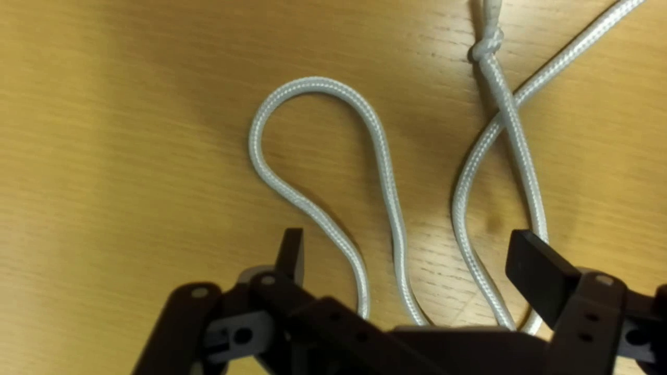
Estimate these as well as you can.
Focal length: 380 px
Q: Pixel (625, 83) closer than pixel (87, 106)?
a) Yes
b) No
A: a
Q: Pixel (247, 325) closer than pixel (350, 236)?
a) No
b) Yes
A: b
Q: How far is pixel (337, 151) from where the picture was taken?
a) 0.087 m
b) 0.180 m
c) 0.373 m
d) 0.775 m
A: b
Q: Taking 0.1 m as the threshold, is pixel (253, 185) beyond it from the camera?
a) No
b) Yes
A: b
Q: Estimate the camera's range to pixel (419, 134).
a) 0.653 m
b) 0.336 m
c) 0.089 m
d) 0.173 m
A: d
